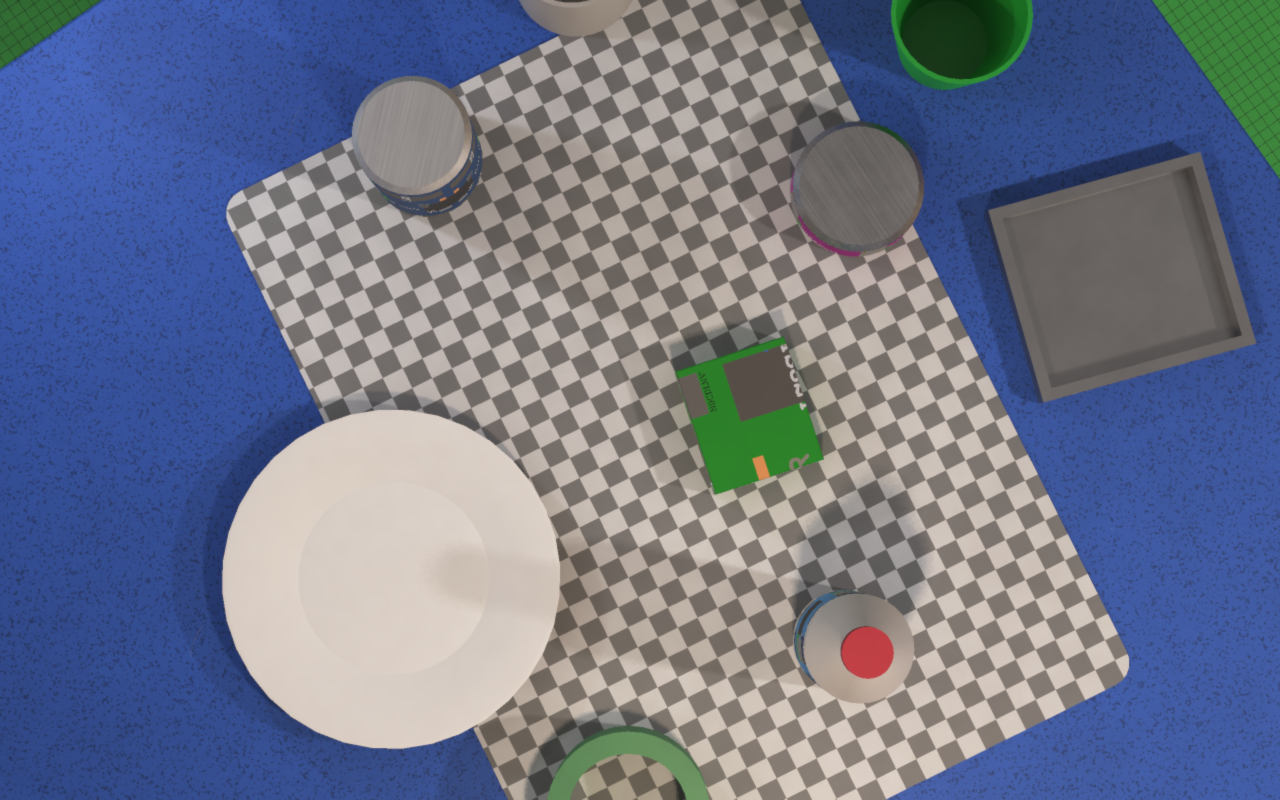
Query: What would you say the width of the can at (x=857, y=188) is? Give it in m. Format: JSON
Result: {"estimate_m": 0.09}
Query: Give me the width of the box, please. Give it in m. Format: JSON
Result: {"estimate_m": 0.07}
Query: How far does the camera sit from the box? Give it in m. Format: JSON
Result: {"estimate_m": 1.56}
Query: How much distance separates the camera from the bottle? Give it in m. Format: JSON
Result: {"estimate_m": 1.41}
Query: Please tell me the depth of the can at (x=857, y=188) as seen from the camera. Give it in m. Format: JSON
Result: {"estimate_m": 1.57}
